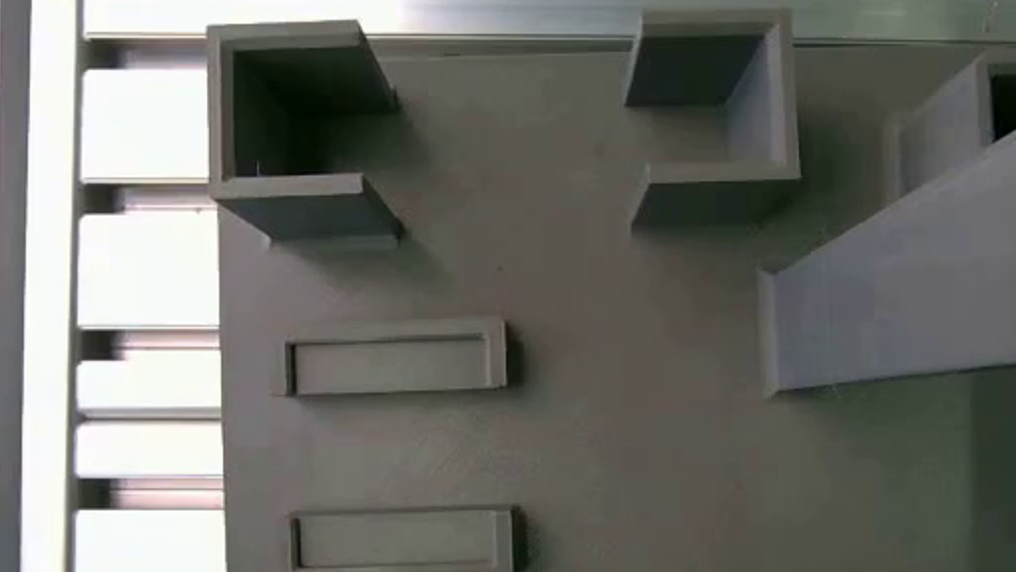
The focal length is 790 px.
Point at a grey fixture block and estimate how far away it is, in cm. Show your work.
Location: (385, 547)
Endpoints: (289, 552), (512, 545)
Size in pixels = √((512 - 289)² + (552 - 545)²) = 223 px
Actual size ≈ 5.5 cm
Depth = focal length · actual size / size in pixels = 790 · 5.5 / 223 = 19.5 cm
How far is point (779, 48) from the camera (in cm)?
16.8
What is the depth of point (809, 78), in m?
0.208
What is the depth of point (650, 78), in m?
0.190
